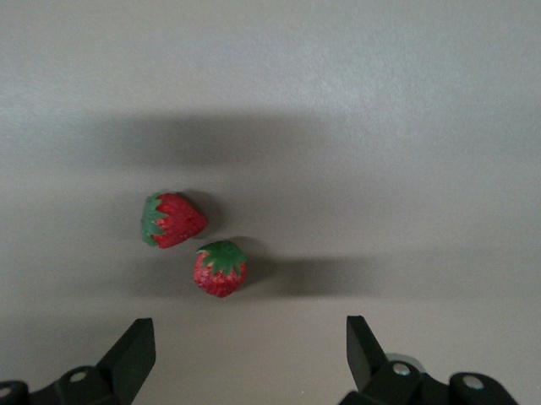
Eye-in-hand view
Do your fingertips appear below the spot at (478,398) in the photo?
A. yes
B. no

B.

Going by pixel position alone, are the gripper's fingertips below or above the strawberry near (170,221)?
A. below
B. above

A.

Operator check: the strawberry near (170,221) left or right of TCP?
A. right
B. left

B.

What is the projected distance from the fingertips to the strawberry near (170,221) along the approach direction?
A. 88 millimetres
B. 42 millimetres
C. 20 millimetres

C.

